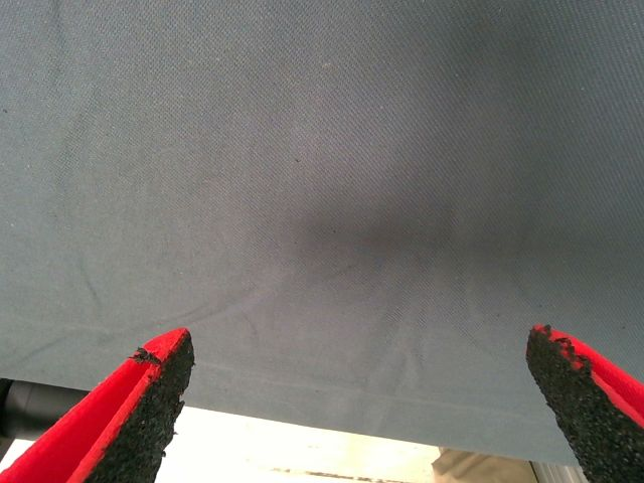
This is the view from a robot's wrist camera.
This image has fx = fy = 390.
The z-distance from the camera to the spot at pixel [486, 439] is 10 inches.
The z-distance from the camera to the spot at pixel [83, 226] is 6 inches.
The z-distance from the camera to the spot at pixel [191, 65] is 5 inches.
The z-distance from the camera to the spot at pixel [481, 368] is 8 inches.
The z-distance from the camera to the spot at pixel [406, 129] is 5 inches.
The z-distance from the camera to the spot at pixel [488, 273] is 7 inches.
